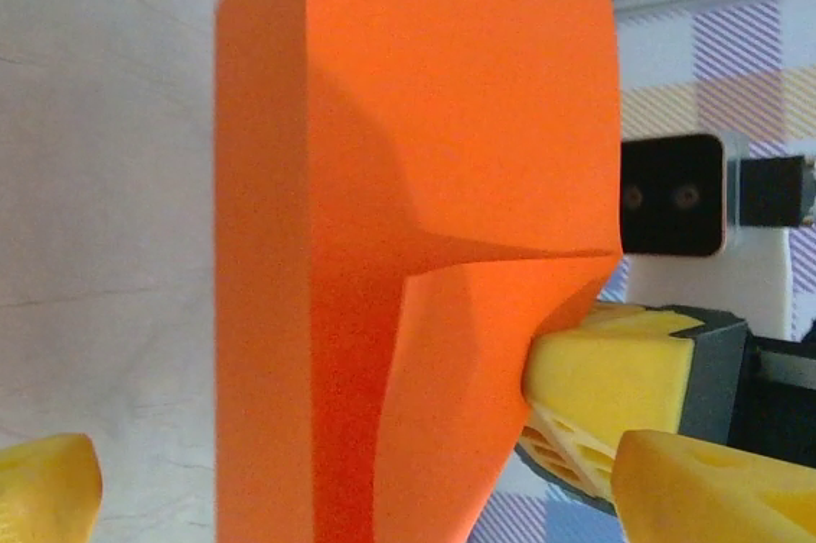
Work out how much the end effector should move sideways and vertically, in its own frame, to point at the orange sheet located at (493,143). 30 millimetres right, 40 millimetres up.
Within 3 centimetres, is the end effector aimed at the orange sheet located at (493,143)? No.
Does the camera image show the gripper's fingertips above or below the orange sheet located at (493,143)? Below.
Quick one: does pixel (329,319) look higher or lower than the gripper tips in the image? Higher.
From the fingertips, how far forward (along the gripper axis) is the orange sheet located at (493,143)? 49 millimetres.
